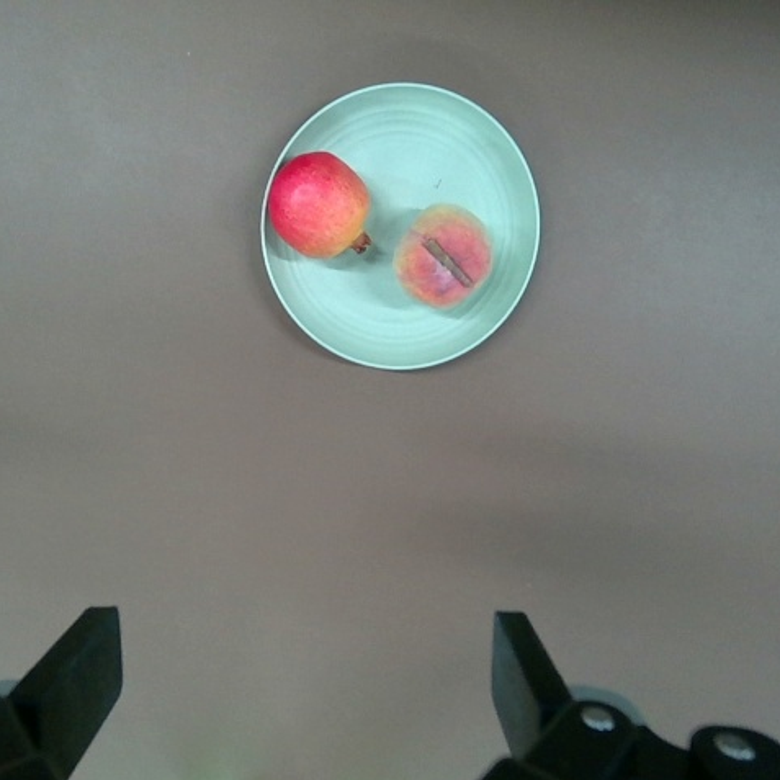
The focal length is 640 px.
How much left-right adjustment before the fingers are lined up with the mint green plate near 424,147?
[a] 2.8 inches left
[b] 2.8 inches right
b
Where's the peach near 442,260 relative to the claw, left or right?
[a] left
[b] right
b
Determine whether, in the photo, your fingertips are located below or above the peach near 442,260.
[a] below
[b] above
a
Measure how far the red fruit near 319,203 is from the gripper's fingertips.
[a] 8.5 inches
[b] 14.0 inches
b
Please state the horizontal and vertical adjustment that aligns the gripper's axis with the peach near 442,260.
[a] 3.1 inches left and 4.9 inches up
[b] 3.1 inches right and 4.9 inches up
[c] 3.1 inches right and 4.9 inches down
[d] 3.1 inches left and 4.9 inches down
b
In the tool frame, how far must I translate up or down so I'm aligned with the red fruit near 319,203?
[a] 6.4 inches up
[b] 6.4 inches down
a
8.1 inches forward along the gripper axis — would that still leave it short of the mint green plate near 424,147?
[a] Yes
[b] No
a
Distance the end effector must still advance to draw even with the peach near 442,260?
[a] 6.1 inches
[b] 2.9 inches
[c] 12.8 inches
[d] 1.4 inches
c
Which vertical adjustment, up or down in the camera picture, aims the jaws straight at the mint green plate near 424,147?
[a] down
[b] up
b
